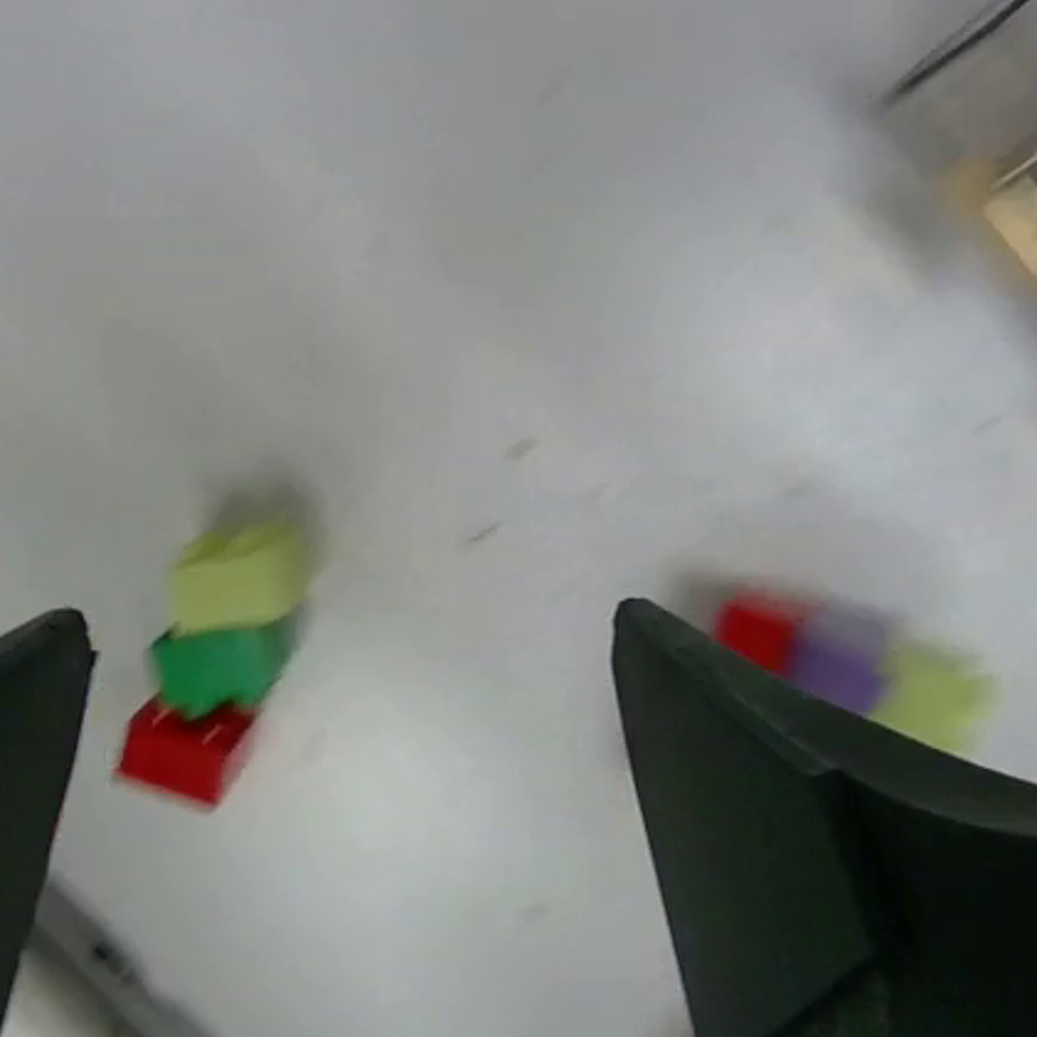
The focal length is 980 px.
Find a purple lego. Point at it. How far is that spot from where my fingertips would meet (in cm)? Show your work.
Where the fingertips would meet: pixel (350, 626), depth ≈ 14.9 cm
Purple lego: pixel (841, 646), depth ≈ 22.9 cm
Ahead = object depth − fingertip depth = 22.9 − 14.9 = 8.0 cm
Right of the fingertips ≈ 11.3 cm
Down from the fingertips ≈ 1.5 cm
Distance = √(ahead² + right² + down²) = √(8.0² + 11.3² + 1.5²) = 13.9 cm
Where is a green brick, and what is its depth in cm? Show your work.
Pixel: (208, 671)
Edges: (158, 677), (285, 662)
Size in pixels = √((285 − 158)² + (677 − 662)²) = 128 px
Physical size ≈ 3.5 cm
Depth = focal length × physical size / size in pixels = 980 × 3.5 / 128 = 26.8 cm
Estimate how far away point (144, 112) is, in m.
0.269
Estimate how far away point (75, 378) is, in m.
0.286
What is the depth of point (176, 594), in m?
0.259
